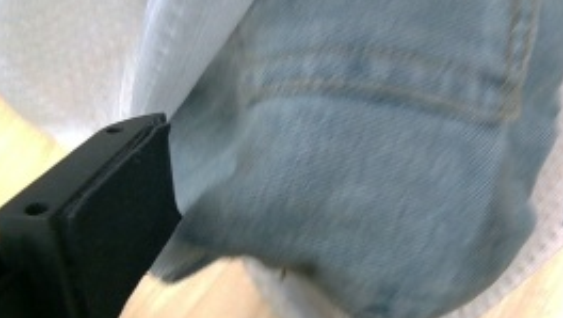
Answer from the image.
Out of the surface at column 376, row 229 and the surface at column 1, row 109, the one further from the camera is the surface at column 1, row 109.
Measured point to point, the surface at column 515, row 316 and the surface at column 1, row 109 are 27.3 centimeters apart.
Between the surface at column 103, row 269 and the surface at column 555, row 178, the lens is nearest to the surface at column 103, row 269.
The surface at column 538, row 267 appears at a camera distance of 18.7 centimeters.
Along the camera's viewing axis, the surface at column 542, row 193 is 19.3 centimeters out.
